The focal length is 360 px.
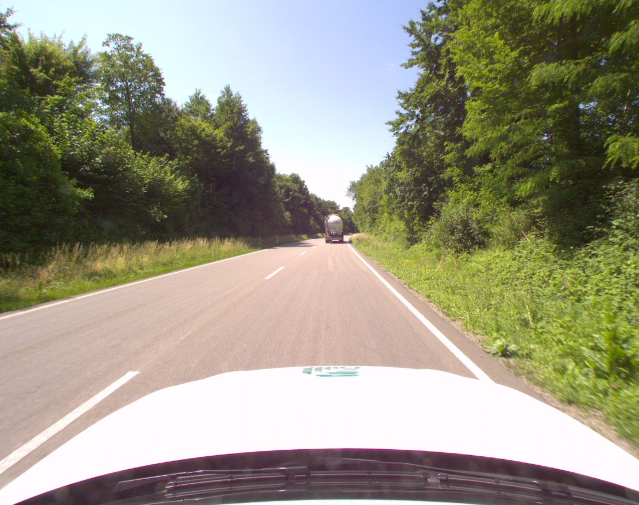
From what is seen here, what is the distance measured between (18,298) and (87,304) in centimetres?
219

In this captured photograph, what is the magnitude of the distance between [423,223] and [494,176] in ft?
31.5

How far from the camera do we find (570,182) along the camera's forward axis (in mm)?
11225

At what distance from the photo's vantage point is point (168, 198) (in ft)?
83.0

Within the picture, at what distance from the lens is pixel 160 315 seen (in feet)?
22.7

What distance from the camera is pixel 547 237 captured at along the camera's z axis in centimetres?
1094

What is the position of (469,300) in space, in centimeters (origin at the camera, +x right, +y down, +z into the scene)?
(326, 102, 780)

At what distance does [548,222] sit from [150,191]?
22.2 metres

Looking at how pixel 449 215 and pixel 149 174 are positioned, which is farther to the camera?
pixel 149 174

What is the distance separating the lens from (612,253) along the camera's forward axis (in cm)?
719

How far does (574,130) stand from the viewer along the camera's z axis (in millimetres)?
10030

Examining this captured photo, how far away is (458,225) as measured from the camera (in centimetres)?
1650

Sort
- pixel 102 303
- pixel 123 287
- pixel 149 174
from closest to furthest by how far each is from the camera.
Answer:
pixel 102 303
pixel 123 287
pixel 149 174

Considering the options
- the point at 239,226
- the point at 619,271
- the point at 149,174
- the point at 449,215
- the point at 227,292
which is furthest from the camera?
the point at 239,226

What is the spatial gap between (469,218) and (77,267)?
15.5 meters

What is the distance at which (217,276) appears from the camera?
12.9m

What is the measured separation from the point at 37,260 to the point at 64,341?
32.2 feet

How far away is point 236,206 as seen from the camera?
42.4 meters

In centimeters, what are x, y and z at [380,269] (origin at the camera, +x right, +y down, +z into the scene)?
(244, 65, 1443)

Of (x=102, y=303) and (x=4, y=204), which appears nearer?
(x=102, y=303)

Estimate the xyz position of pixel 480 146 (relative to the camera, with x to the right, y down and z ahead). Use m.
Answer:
(6.25, -4.08, 13.58)

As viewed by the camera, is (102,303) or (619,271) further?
(102,303)

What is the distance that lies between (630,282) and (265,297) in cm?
743
